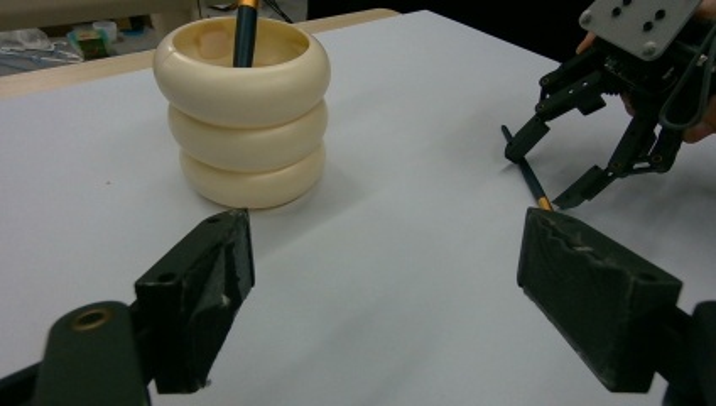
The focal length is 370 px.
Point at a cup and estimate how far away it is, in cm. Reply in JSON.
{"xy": [247, 114], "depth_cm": 19.7}
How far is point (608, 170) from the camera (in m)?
0.25
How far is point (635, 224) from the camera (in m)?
0.29
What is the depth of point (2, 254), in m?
0.20
